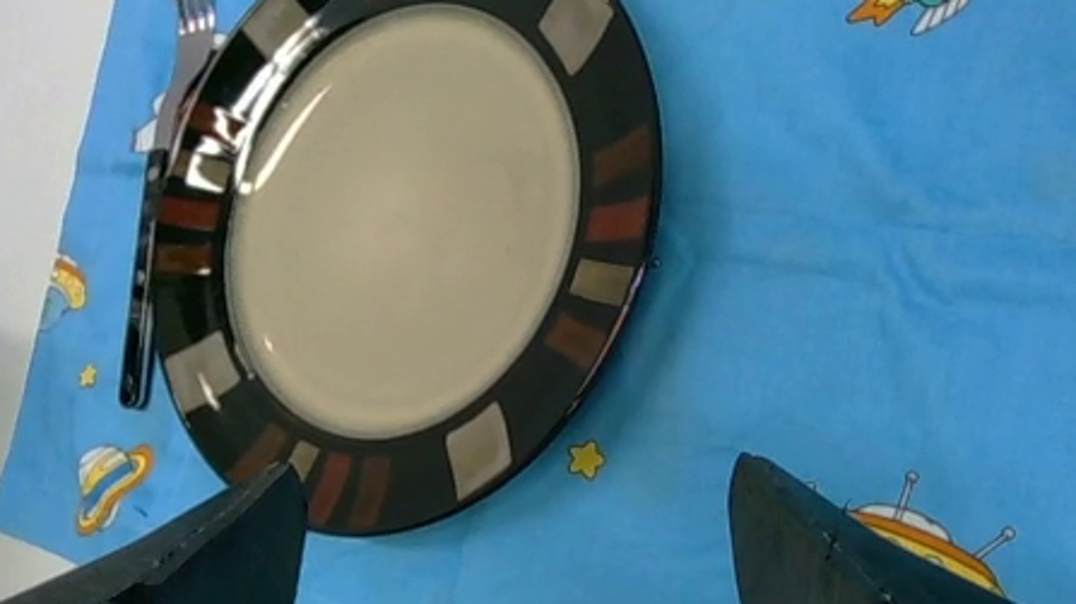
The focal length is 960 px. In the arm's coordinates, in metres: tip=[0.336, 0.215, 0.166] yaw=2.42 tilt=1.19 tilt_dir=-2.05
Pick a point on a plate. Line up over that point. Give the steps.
Plate: pixel (412, 184)
Where the gripper would land: (791, 531)
Offset right in the picture ≈ -0.122 m
Offset up in the picture ≈ 0.128 m
Picture right, in the arm's axes = (cos(yaw), sin(yaw)) = (cos(2.42), sin(2.42)) = (-0.751, 0.661)
Picture up, in the arm's axes = (-sin(yaw), cos(yaw)) = (-0.661, -0.751)
Move = offset right × picture right + offset up × picture up = -0.122 × (-0.751, 0.661) + 0.128 × (-0.661, -0.751) = (0.007, -0.177) m
New position = tip + move = (0.336, 0.215) + (0.007, -0.177) = (0.343, 0.038) m
Distance to move = √(0.007² + (-0.177)²) = 0.177 m
Lined up before the move (within 0.02 m)? 0.177 ≥ 0.02, so no
